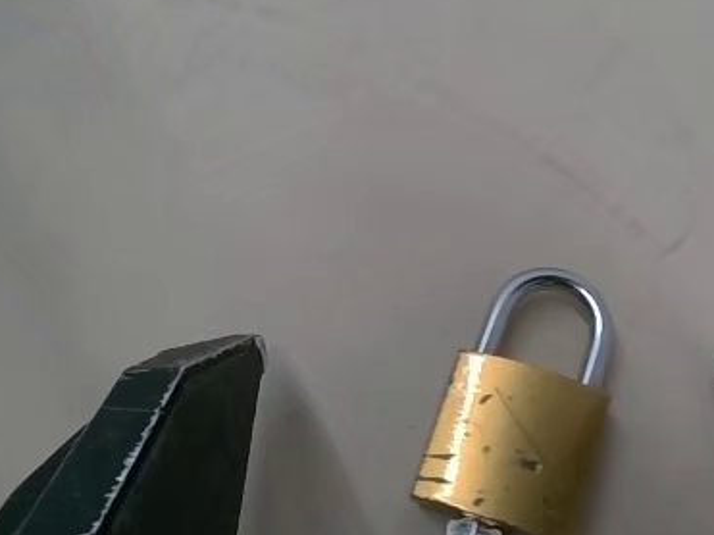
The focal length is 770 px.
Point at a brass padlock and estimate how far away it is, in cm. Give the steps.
Pixel: (520, 426)
Edge pixels: (433, 432), (587, 480)
Apparent span = sqrt((587 - 433)^2 + (480 - 432)^2) = 161 px
Physical span: about 2.3 cm
Distance from the camera = focal length * physical span / apparent span = 770 * 2.3 / 161 = 11.0 cm
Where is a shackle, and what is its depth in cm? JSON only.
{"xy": [541, 278], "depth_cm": 11.8}
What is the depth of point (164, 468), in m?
0.067
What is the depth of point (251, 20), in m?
0.134
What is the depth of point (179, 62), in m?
0.133
